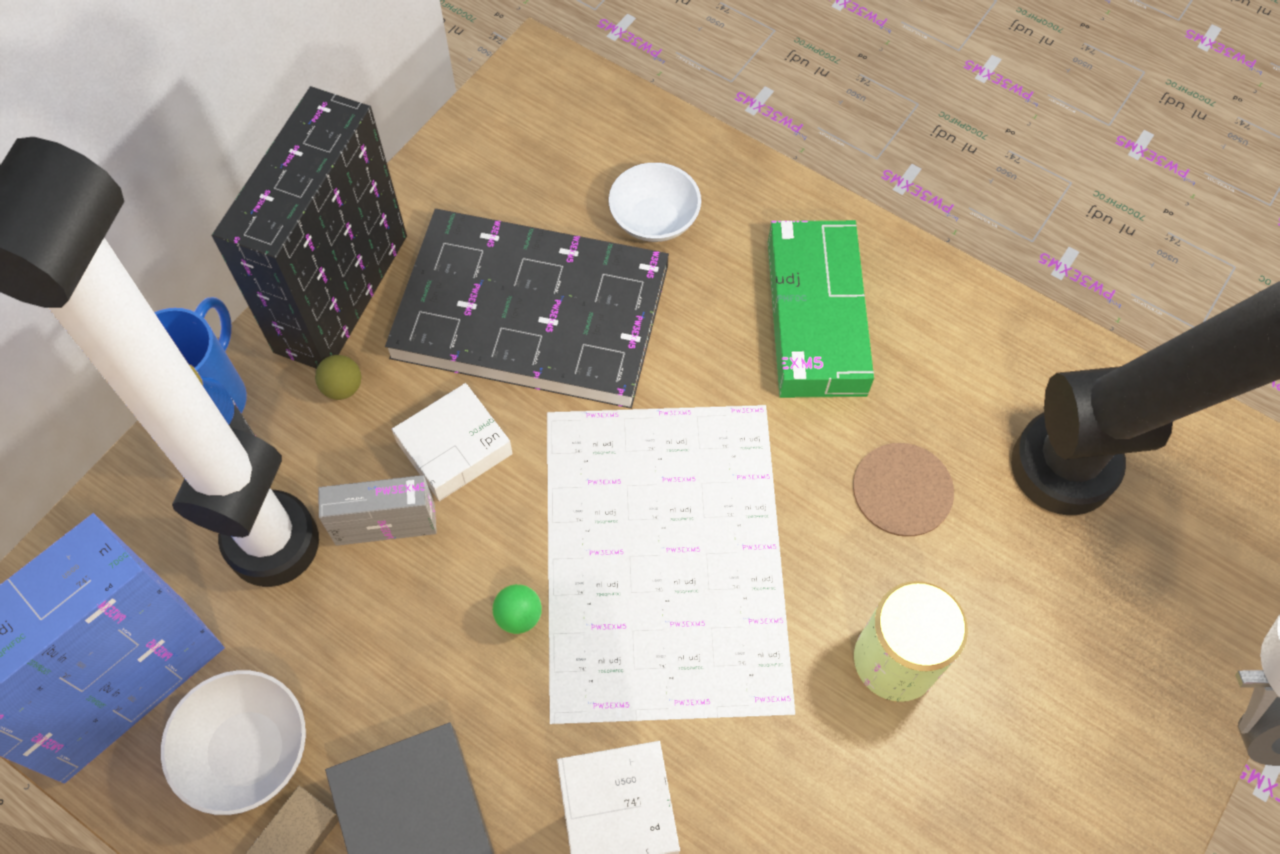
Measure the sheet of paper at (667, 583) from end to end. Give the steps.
Physical size ≈ 29.3 cm
Opposite edges: (662, 409), (672, 718)
Apparent size = sqrt((672 - 662)^2 + (718 - 409)^2) = 309 px
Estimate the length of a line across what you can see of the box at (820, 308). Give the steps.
Physical size ≈ 8.9 cm
Opposite edges: (773, 312), (865, 305)
Apparent size = sqrt((865 - 773)^2 + (312 - 305)^2) = 92 px
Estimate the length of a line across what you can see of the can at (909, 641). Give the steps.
Physical size ≈ 7.1 cm
Opposite edges: (871, 616), (948, 667)
Apparent size = sqrt((948 - 871)^2 + (667 - 616)^2) = 92 px
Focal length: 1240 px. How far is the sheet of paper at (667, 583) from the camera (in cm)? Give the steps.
Distance from the camera = focal length * physical size / apparent size = 1240 * 29.3 / 309 = 117.6 cm
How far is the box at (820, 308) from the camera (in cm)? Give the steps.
Distance from the camera = focal length * physical size / apparent size = 1240 * 8.9 / 92 = 120.0 cm
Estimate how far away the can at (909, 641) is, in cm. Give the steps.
Distance from the camera = focal length * physical size / apparent size = 1240 * 7.1 / 92 = 95.7 cm
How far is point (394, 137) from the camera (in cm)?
158.6
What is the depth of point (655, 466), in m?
1.161
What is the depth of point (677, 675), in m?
1.074
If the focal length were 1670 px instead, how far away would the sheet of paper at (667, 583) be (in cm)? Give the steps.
Distance from the camera = focal length * physical size / apparent size = 1670 * 29.3 / 309 = 158.4 cm
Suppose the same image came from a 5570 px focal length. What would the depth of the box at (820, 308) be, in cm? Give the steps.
Distance from the camera = focal length * physical size / apparent size = 5570 * 8.9 / 92 = 538.8 cm
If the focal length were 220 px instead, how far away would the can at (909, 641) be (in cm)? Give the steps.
Distance from the camera = focal length * physical size / apparent size = 220 * 7.1 / 92 = 17.0 cm
